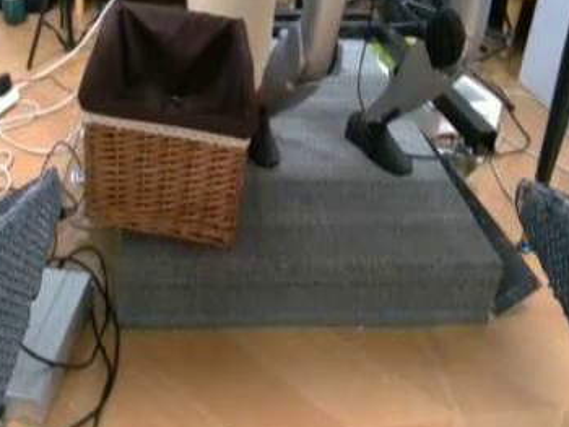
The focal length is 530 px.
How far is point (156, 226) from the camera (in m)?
1.043
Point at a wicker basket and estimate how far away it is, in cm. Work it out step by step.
Pixel: (168, 181)
Endpoints: (86, 168), (241, 194)
Size in pixels = sqrt((241 - 86)^2 + (194 - 168)^2) = 157 px
Actual size: about 29.6 cm
Distance from the camera = focal length * actual size / size in pixels = 530 * 29.6 / 157 = 99.9 cm
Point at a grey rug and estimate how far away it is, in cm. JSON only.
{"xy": [345, 242], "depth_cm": 108.7}
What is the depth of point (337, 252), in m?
1.069
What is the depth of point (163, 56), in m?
1.310
